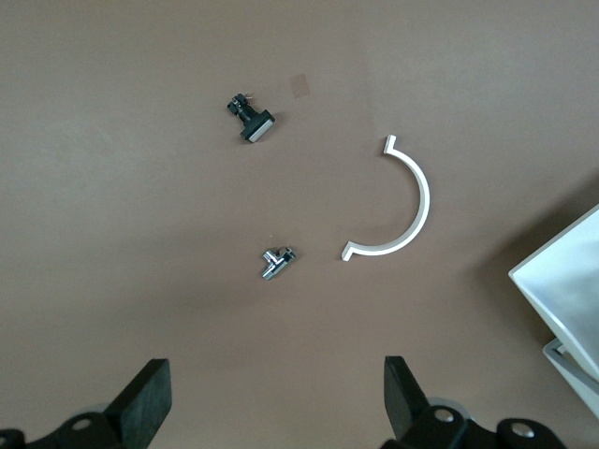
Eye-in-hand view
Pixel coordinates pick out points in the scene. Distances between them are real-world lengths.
Input: Calculate the distance from pixel x=416, y=162 to pixel x=543, y=408.
Output: 475 mm
Input: How far is pixel x=300, y=386 away from pixel x=243, y=289?
Output: 196 mm
Input: How far is pixel x=416, y=306 from me, looking through this camera?
Output: 577 mm
